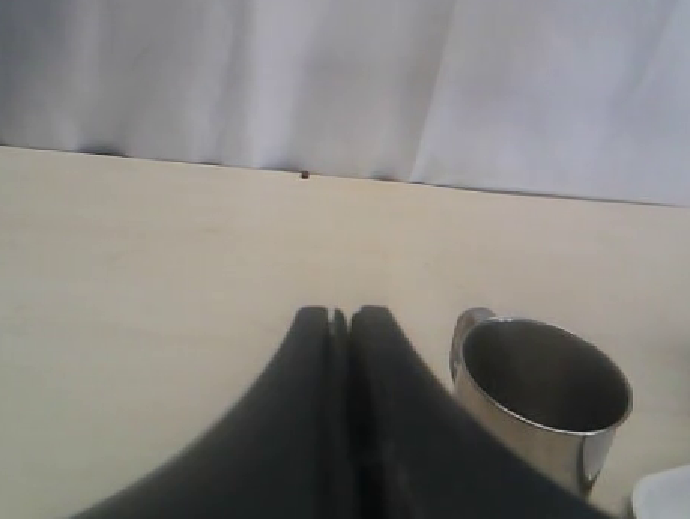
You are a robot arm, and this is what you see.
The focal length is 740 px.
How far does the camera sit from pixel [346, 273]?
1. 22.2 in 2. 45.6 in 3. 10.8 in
1. 22.2 in
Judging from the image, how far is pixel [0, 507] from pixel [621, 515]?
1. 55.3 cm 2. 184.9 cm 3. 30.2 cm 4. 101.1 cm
3. 30.2 cm
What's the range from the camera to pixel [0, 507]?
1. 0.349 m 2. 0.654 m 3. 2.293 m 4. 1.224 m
1. 0.349 m
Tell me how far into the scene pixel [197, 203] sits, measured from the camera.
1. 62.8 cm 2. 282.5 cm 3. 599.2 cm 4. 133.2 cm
1. 62.8 cm
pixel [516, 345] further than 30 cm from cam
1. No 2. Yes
2. Yes
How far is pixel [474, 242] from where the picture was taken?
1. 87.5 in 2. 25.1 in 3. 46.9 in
2. 25.1 in
